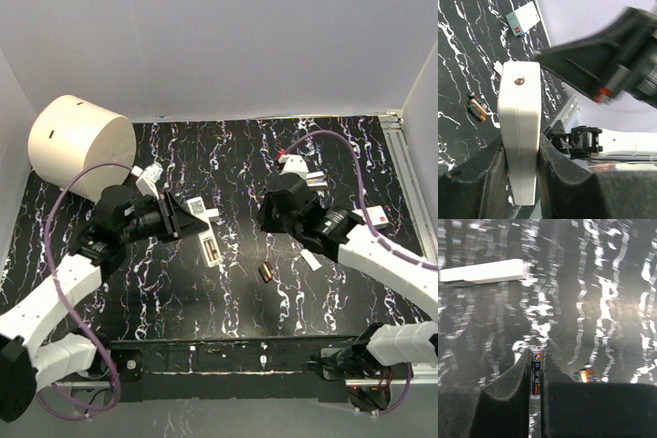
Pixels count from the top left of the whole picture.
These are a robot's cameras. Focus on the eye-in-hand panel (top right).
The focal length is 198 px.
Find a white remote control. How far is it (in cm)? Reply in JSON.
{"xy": [520, 123], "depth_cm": 8.9}
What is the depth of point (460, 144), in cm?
34.2
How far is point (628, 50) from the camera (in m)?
0.196
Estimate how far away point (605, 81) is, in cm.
21.6
